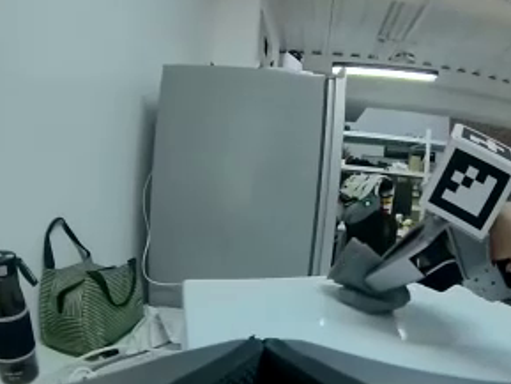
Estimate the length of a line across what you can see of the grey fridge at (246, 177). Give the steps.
Physical span ≈ 63.5 cm
Opposite edges: (152, 171), (339, 183)
Span in pixels = √((339 - 152)² + (183 - 171)²) = 187 px
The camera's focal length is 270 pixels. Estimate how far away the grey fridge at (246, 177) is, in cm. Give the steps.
Depth = focal length × physical span / span in pixels = 270 × 63.5 / 187 = 91.7 cm
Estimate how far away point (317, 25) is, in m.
3.02
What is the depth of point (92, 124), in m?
0.73
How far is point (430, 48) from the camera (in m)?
3.01
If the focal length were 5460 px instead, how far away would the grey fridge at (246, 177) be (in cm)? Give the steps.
Depth = focal length × physical span / span in pixels = 5460 × 63.5 / 187 = 1854.1 cm
